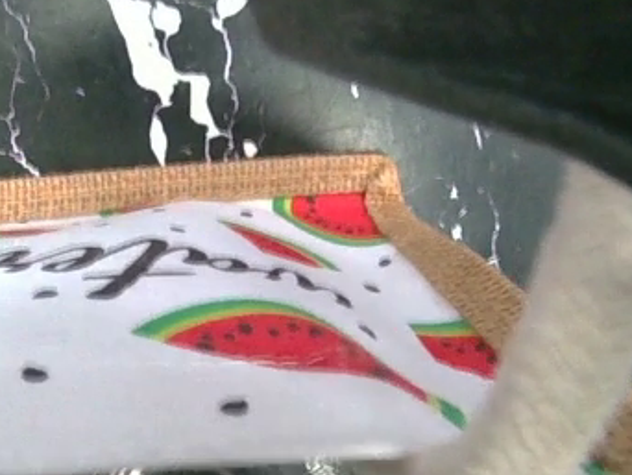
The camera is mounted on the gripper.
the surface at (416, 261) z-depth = 0.19 m
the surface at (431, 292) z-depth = 0.17 m
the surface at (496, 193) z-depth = 0.24 m
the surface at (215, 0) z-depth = 0.20 m
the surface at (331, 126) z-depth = 0.22 m
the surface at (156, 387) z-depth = 0.09 m
